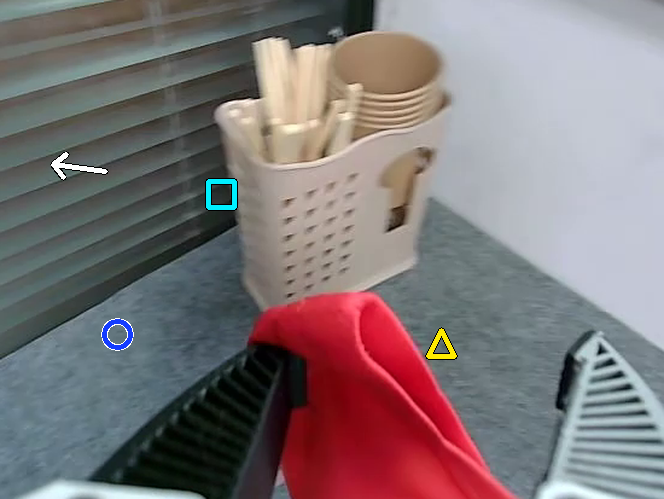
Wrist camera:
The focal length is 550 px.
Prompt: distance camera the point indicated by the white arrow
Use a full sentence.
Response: The point indicated by the white arrow lies at roughly 433 mm from the camera.

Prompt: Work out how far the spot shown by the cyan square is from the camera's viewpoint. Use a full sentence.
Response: The range from the camera to the spot shown by the cyan square is 568 mm.

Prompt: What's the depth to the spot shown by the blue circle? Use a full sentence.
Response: The camera sees the spot shown by the blue circle at a depth of 481 mm.

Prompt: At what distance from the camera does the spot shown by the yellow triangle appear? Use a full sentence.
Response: The z-distance from the camera to the spot shown by the yellow triangle is 447 mm.

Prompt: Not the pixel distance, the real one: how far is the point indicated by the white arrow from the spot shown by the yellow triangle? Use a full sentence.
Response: In the real scene, the point indicated by the white arrow and the spot shown by the yellow triangle are separated by 341 mm, point to point.

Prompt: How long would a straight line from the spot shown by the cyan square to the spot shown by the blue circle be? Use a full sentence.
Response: The straight-line distance between the spot shown by the cyan square and the spot shown by the blue circle is 173 mm.

